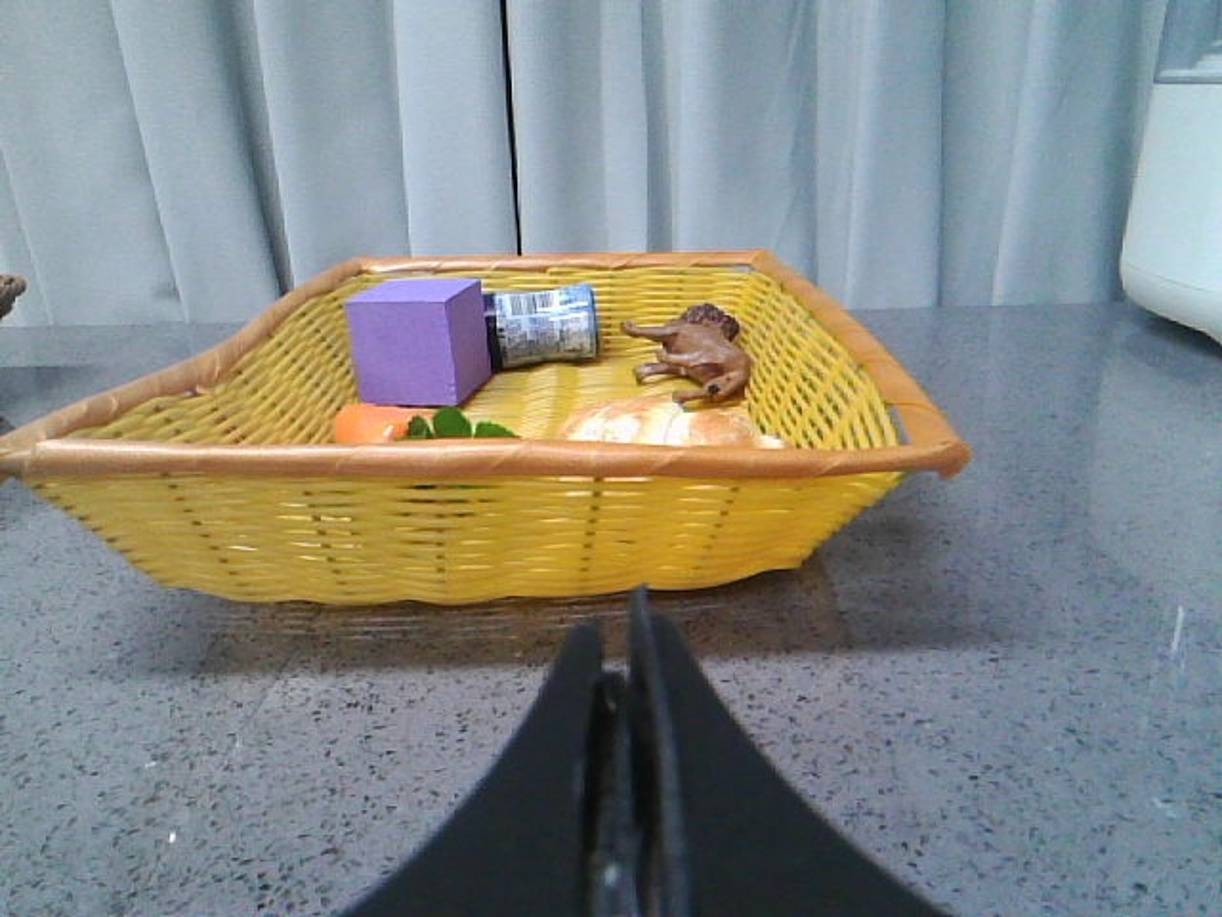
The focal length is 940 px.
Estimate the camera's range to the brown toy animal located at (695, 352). 0.529 meters
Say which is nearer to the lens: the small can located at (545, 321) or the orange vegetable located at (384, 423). the orange vegetable
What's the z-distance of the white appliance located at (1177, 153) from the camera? 0.603 meters
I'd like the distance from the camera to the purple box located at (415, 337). 0.511 meters
